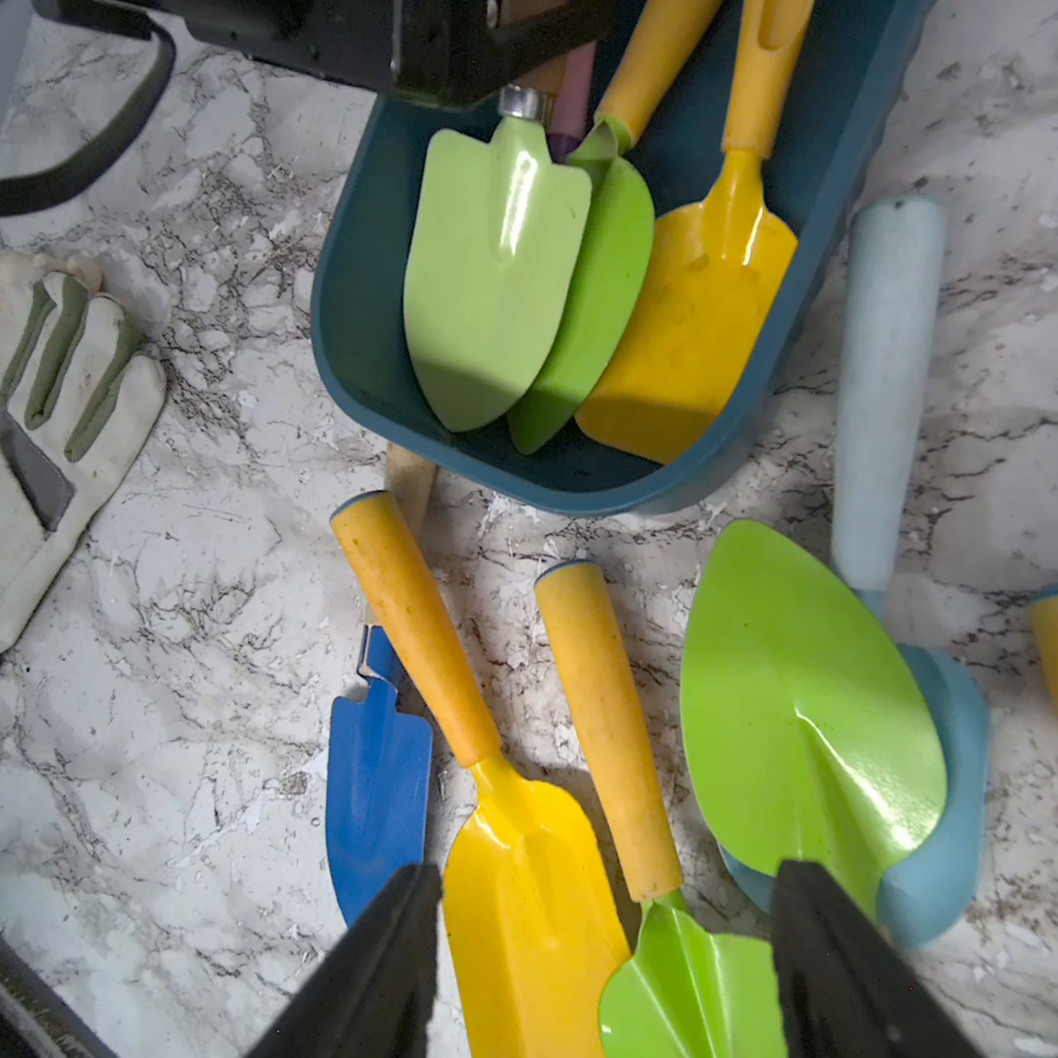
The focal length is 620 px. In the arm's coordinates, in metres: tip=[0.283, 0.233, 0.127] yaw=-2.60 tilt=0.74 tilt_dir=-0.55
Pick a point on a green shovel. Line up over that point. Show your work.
Green shovel: at (608, 721)
Where the gripper would land: (726, 790)
Gap right in the image ~ -0.034 m
Gap up in the image ~ 0.018 m
Image right, in the arm's axes = (cos(yaw), sin(yaw)) = (cos(-2.60), sin(-2.60)) = (-0.857, -0.516)
Image up, in the arm's axes = (-sin(yaw), cos(yaw)) = (0.516, -0.857)
Move = gap right * image right + gap up * image up = -0.034 * (-0.857, -0.516) + 0.018 * (0.516, -0.857) = (0.038, 0.002) m
New position = tip + move = (0.283, 0.233) + (0.038, 0.002) = (0.321, 0.235) m
Distance to move = sqrt(0.038**2 + 0.002**2) = 0.038 m
Lined up before the move (within 0.02 m)? 0.038 >= 0.02, so no
